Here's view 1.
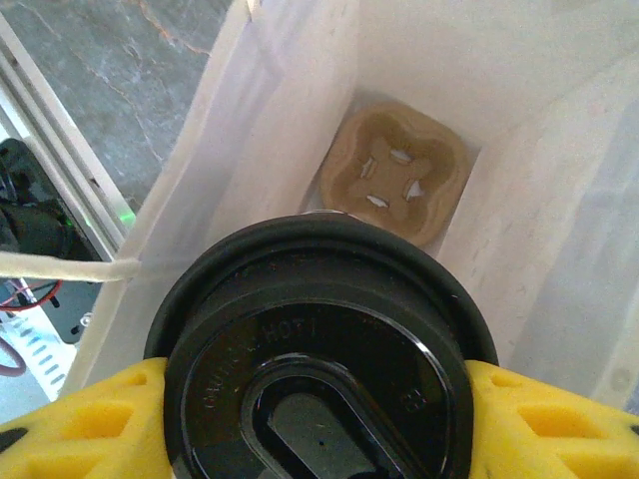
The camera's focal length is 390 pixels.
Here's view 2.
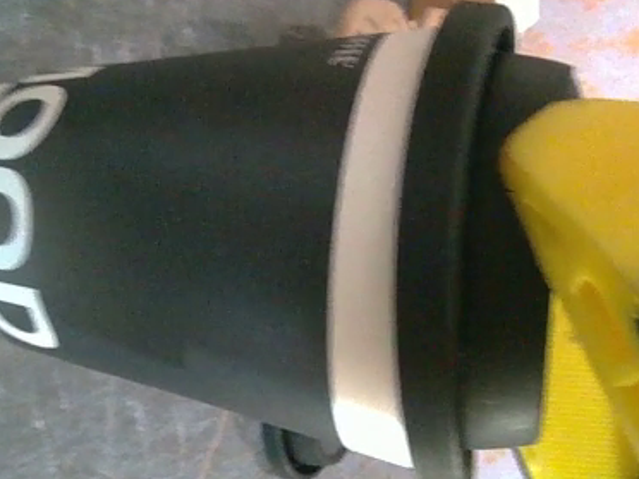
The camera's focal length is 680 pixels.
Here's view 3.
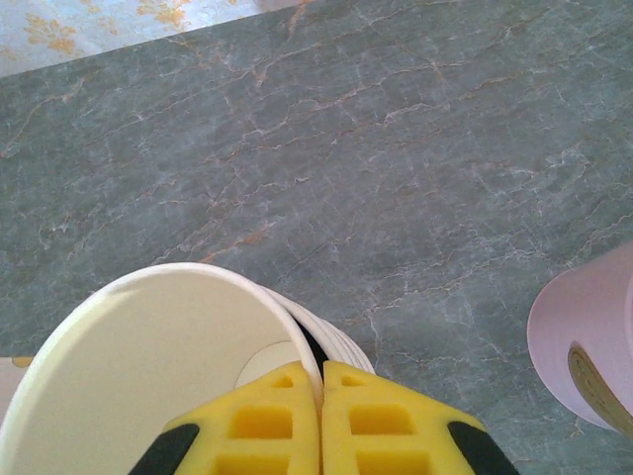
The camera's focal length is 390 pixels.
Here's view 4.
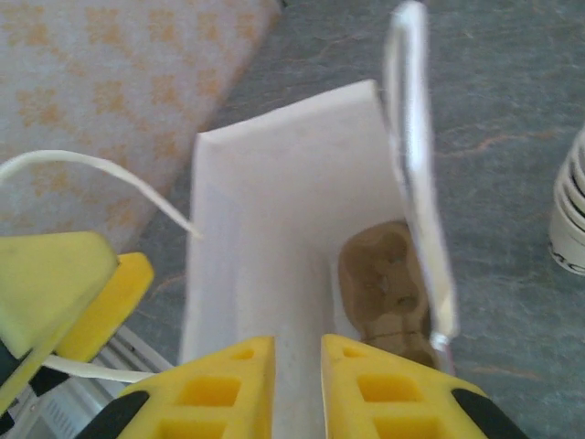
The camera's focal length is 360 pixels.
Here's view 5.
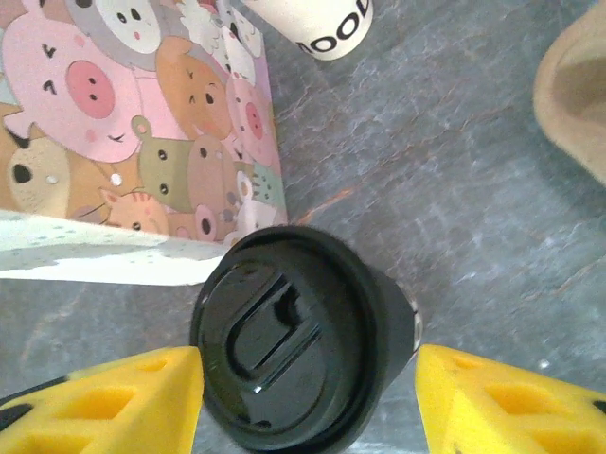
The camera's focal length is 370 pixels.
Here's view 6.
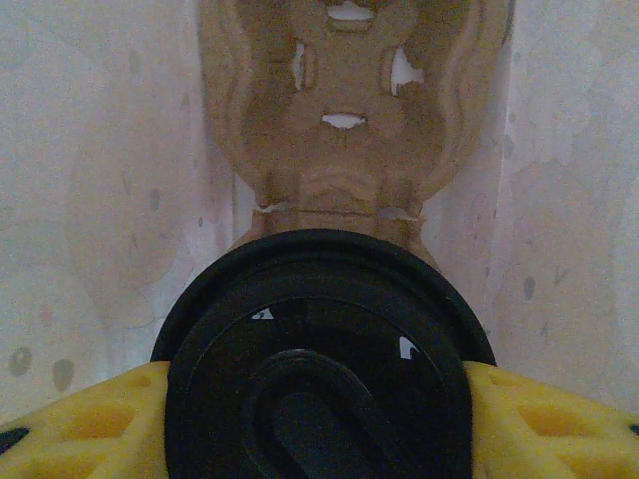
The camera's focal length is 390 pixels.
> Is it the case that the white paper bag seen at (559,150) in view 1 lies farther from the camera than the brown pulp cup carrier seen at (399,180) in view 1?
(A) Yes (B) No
B
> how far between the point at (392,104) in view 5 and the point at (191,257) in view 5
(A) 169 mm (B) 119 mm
A
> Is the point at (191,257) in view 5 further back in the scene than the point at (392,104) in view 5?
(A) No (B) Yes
A
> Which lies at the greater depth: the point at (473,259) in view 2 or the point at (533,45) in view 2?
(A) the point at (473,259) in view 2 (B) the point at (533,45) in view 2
B
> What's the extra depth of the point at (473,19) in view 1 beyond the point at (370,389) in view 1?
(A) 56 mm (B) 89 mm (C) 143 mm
B
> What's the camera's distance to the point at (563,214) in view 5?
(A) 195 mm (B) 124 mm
A
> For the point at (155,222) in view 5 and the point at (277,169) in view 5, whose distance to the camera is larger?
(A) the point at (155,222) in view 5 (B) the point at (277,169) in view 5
B
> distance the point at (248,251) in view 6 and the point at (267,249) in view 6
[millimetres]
4 mm
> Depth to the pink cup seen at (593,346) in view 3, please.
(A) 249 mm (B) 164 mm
B
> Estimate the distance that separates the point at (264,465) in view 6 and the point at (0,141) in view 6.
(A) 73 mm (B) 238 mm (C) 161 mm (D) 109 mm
C
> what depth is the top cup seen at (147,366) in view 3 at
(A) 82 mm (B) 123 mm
B
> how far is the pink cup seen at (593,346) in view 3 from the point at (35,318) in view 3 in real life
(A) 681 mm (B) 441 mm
B
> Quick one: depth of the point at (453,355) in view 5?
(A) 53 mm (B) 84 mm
B
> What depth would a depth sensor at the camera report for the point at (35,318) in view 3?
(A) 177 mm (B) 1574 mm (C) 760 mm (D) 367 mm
D
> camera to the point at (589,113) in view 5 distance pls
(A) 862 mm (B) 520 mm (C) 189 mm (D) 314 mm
C
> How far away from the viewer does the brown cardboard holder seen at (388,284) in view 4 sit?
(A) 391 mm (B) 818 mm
A
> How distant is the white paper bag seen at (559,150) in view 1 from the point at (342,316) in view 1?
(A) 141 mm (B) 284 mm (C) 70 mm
A
